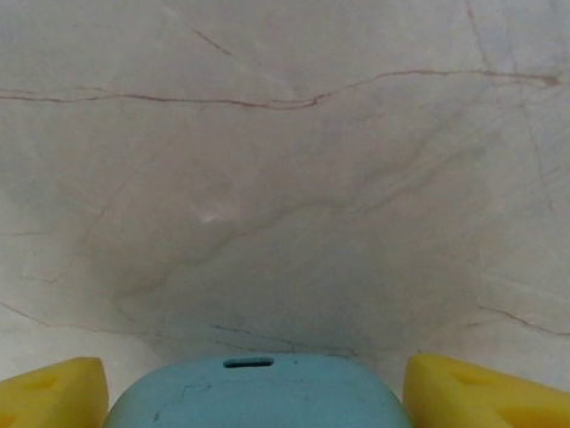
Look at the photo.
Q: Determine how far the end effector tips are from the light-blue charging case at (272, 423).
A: It measures 26 millimeters.
